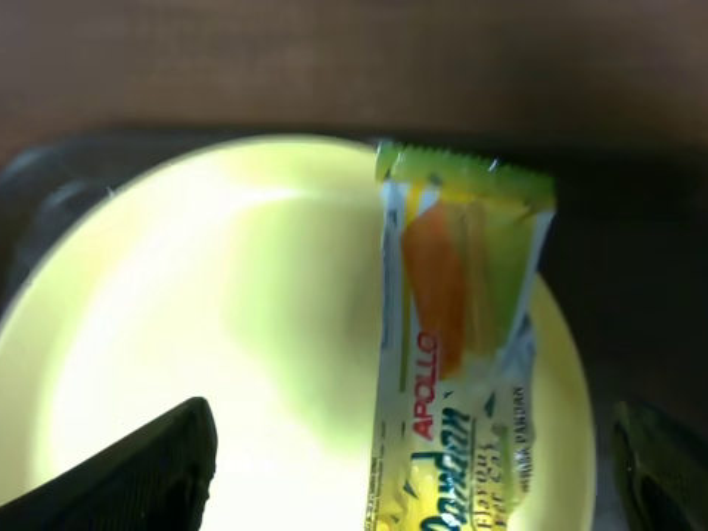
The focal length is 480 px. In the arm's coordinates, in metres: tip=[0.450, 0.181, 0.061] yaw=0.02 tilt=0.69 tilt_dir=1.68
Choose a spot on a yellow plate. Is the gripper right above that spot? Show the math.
Yellow plate: at (202, 295)
Going straight down, the gripper lands at: (416, 422)
Error right in the picture ≈ -0.078 m
Error up in the picture ≈ 0.042 m
Picture right, in the arm's axes = (cos(yaw), sin(yaw)) = (cos(0.02), sin(0.02)) = (1.000, 0.020)
Picture up, in the arm's axes = (-sin(yaw), cos(yaw)) = (-0.020, 1.000)
Move = error right × picture right + error up × picture up = -0.078 × (1.000, 0.020) + 0.042 × (-0.020, 1.000) = (-0.079, 0.040) m
Goal = tip + move = (0.450, 0.181) + (-0.079, 0.040) = (0.371, 0.221) m
Distance to move = √((-0.079)² + 0.040²) = 0.089 m
Lined up (within 0.02 m)? 0.089 ≥ 0.02, so no
